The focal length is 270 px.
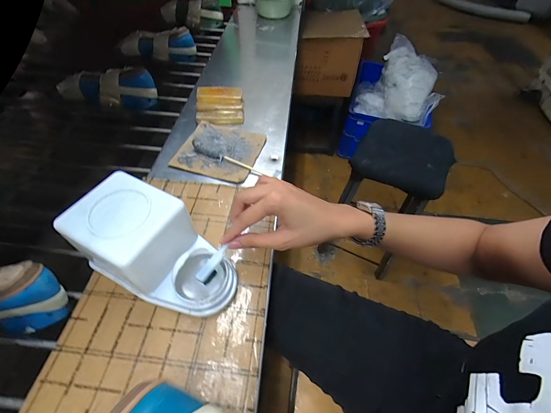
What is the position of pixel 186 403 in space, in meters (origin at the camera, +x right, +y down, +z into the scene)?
(-0.063, 0.139, 0.193)

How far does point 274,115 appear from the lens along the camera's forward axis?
0.605 meters

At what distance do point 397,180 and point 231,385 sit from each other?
719 millimetres

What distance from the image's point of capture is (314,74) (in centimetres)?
130.3

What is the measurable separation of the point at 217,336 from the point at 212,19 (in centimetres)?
109.1

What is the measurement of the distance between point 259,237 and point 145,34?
805 mm

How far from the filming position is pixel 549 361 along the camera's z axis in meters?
0.175

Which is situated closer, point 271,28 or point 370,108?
point 271,28

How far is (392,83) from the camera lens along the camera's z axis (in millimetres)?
1606

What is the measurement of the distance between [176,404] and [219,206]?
28.6 centimetres

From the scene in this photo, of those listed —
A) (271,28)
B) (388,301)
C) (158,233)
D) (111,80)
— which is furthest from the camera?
(388,301)

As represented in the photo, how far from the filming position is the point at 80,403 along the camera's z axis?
0.280 meters

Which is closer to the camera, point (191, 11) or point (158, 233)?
point (158, 233)

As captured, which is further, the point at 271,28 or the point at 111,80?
the point at 271,28

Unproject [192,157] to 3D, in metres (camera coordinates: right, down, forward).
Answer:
(-0.155, -0.091, 0.509)

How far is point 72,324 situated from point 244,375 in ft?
0.701

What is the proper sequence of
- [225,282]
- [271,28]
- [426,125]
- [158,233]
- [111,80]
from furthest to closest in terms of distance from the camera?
1. [426,125]
2. [271,28]
3. [111,80]
4. [225,282]
5. [158,233]

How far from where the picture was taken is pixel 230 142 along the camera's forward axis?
54.1cm

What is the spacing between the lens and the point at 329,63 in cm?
124.8

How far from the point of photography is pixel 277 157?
0.526m

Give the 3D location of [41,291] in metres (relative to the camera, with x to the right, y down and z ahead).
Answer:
(-0.295, 0.107, 0.345)

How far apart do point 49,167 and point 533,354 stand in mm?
855

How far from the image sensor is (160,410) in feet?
0.598
